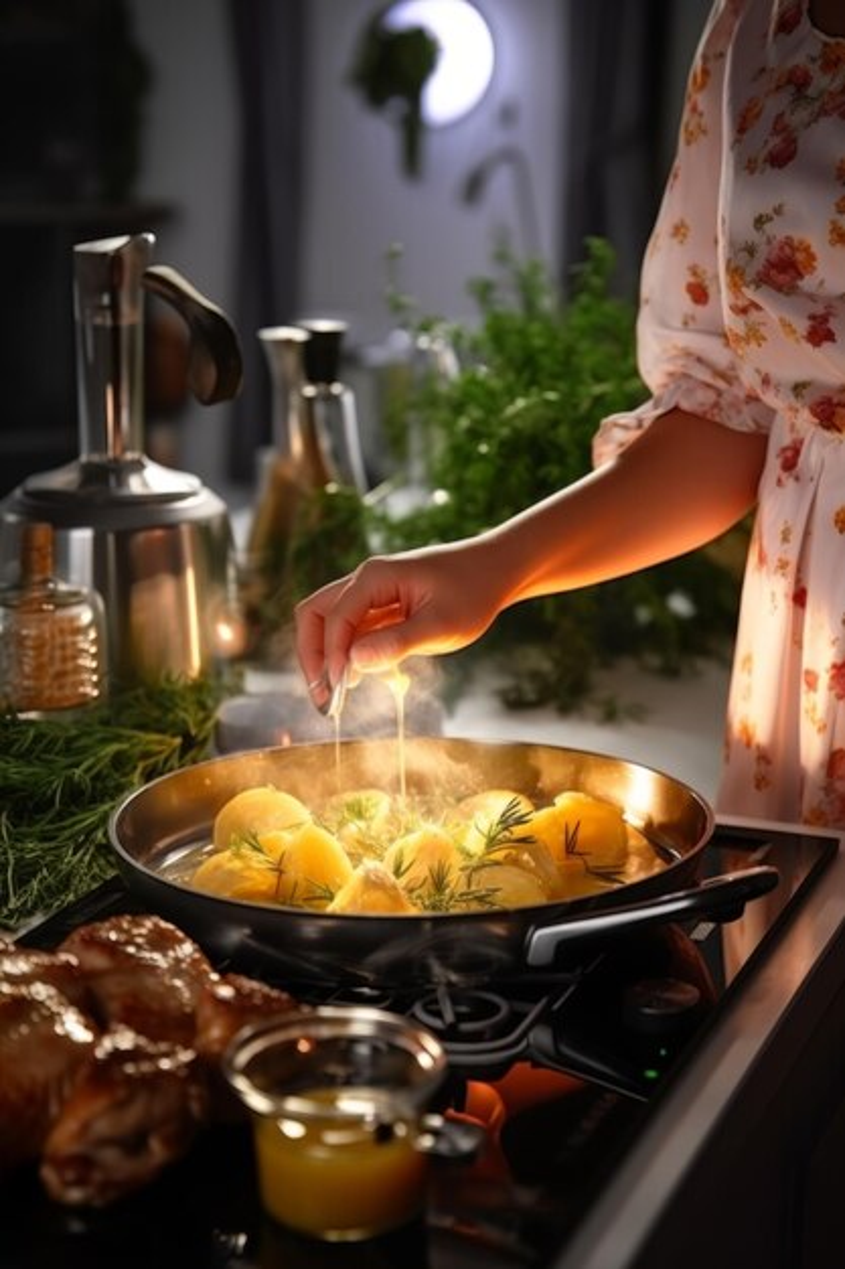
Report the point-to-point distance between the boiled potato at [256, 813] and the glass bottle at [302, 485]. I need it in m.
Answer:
0.6
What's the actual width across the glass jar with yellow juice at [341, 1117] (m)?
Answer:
0.1
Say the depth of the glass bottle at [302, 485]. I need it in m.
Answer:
1.9
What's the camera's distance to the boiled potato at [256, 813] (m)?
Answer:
1.4
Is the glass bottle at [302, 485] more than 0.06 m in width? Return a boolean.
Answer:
True
